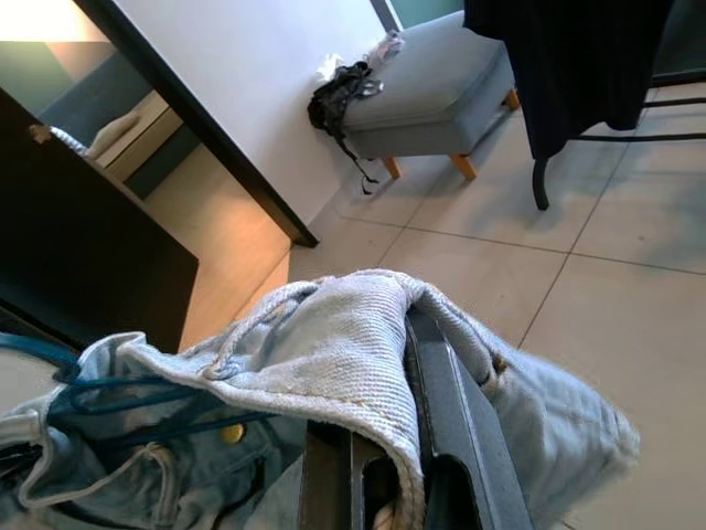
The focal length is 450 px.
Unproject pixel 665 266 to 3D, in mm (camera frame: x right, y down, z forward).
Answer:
(619, 17, 885)

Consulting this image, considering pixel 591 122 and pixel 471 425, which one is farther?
pixel 591 122

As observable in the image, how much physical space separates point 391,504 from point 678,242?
106.2 centimetres

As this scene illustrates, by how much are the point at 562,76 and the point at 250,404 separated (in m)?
0.971

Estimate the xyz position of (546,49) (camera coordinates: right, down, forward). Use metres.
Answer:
(0.364, -0.392, 0.841)

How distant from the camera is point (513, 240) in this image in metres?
1.119

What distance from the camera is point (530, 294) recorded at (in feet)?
3.280

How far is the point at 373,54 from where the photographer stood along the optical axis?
1.459m

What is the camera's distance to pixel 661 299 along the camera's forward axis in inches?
33.62

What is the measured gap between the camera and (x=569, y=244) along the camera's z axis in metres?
1.026

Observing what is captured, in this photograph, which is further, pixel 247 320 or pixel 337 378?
pixel 247 320

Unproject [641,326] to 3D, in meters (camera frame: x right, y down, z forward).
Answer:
(0.546, 0.129, 0.845)

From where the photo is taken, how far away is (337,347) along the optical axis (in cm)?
7.7

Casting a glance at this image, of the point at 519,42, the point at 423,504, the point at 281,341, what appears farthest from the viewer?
the point at 519,42

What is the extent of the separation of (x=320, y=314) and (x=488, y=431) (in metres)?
0.037

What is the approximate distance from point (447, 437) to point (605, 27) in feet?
3.227

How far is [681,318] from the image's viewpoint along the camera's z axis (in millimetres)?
822

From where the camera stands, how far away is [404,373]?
72 millimetres

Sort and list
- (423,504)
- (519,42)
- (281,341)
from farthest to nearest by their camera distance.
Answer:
(519,42), (281,341), (423,504)

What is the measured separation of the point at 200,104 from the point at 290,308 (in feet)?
4.148

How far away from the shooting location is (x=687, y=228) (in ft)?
2.980

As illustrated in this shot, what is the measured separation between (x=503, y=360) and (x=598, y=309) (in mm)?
918

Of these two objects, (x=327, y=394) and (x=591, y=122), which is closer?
(x=327, y=394)
